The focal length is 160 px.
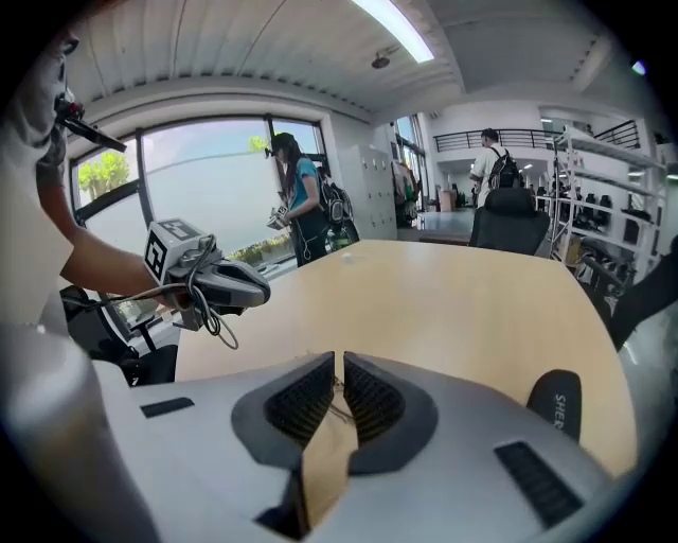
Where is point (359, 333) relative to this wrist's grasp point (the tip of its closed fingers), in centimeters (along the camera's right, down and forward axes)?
(5.1, 6.2, 19.3)

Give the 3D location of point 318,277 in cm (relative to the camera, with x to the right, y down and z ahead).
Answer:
(-6.7, 1.2, 57.8)

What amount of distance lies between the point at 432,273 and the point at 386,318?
252 mm

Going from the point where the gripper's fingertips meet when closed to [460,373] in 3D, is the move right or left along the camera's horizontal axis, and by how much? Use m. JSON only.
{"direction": "right", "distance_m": 0.186}

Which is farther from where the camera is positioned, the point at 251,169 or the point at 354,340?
the point at 251,169

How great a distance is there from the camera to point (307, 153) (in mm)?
2267

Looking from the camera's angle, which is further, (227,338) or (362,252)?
(362,252)

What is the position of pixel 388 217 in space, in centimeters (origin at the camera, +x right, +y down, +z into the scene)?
(93.1, -101.7, 275.6)

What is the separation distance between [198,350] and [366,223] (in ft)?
8.275

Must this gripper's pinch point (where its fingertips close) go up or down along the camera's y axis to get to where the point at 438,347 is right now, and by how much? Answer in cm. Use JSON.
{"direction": "down", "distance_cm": 7.0}

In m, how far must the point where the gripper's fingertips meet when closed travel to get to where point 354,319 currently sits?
0.241

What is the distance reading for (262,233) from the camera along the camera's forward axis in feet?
7.100

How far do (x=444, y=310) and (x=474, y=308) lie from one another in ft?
0.231

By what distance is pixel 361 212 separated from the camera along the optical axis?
2.436 m

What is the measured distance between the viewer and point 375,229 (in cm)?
257.3

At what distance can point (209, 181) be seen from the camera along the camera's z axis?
1517 millimetres

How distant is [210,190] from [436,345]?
246.9cm

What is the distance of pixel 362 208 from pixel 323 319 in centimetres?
236.9

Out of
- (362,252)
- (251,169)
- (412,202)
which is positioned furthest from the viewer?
(412,202)

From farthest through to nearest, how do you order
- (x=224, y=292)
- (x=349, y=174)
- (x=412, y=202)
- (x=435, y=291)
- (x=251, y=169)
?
1. (x=412, y=202)
2. (x=349, y=174)
3. (x=251, y=169)
4. (x=435, y=291)
5. (x=224, y=292)

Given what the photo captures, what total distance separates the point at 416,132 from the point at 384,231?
14.252 feet

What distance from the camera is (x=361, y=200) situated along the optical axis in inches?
92.16

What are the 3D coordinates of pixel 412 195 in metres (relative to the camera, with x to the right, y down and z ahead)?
(1.722, -1.783, 3.256)

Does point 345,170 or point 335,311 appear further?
point 345,170

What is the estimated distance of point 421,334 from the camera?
0.265 meters

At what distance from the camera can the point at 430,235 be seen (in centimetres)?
267.6

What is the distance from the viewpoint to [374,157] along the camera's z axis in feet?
7.155
